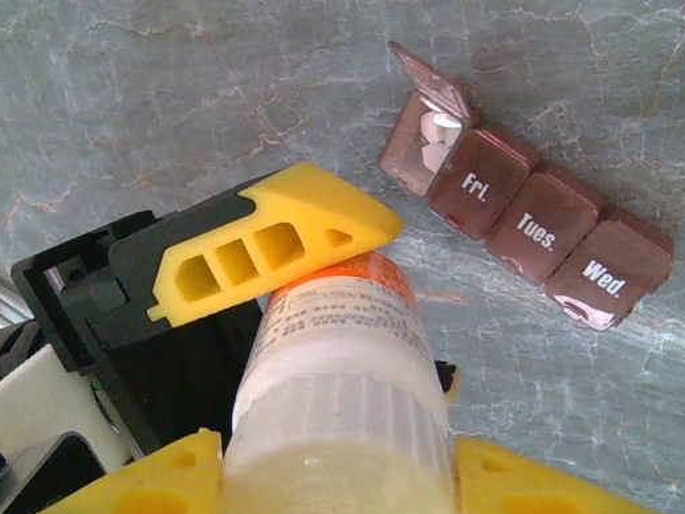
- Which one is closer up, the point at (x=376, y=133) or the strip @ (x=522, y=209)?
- the strip @ (x=522, y=209)
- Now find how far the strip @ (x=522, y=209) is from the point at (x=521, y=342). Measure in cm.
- 7.7 cm
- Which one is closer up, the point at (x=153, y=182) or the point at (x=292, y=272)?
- the point at (x=292, y=272)
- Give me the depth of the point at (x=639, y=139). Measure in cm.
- 18.1 cm
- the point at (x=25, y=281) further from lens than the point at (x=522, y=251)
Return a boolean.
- false
